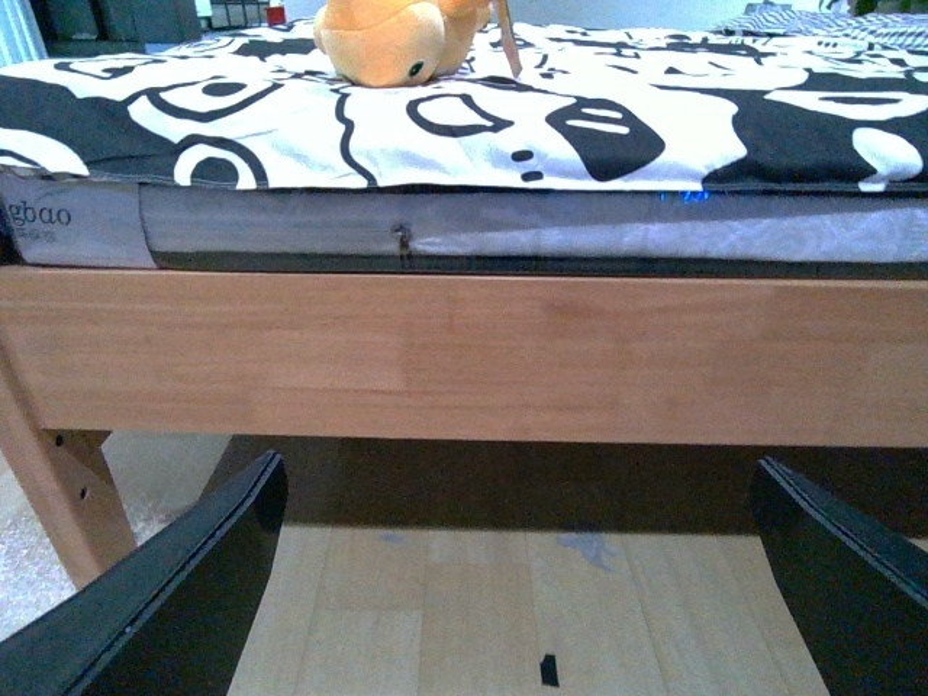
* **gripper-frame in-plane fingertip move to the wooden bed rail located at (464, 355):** 0.3 in left / 6.2 in down
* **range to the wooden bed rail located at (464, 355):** 18.0 in
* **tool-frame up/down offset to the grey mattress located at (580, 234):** 2.4 in down
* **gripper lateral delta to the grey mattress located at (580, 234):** 2.9 in right
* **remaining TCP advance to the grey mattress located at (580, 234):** 12.6 in
